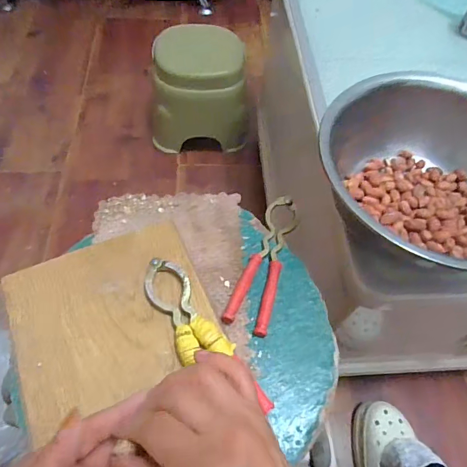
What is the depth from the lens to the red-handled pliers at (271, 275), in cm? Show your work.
Edges: (283, 196), (232, 322)
Physical size across the line of sight ≈ 13.6 cm
Size in the image = √((283 − 232)² + (322 − 196)²) = 136 px
Focal length ≈ 380 px
Depth = focal length × physical size / size in the image = 380 × 13.6 / 136 = 38.0 cm
